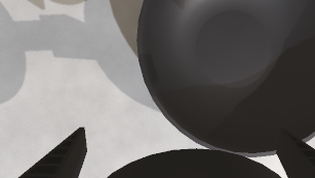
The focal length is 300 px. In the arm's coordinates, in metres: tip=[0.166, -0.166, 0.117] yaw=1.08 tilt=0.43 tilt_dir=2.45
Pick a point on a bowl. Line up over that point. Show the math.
Bowl: pixel (248, 40)
Where the gripper would land: (165, 122)
Offset right in the image ≈ 0.071 m
Offset up in the image ≈ 0.071 m
Image right, in the arm's axes = (cos(yaw), sin(yaw)) = (cos(1.08), sin(1.08)) = (0.471, 0.882)
Image up, in the arm's axes = (-sin(yaw), cos(yaw)) = (-0.882, 0.471)
Move = offset right × image right + offset up × image up = 0.071 × (0.471, 0.882) + 0.071 × (-0.882, 0.471) = (-0.029, 0.096) m
Target = tip + move = (0.166, -0.166) + (-0.029, 0.096) = (0.137, -0.070) m
Distance to move = √((-0.029)² + 0.096²) = 0.100 m
Already lined up (within 0.02 m)? 0.100 ≥ 0.02, so no
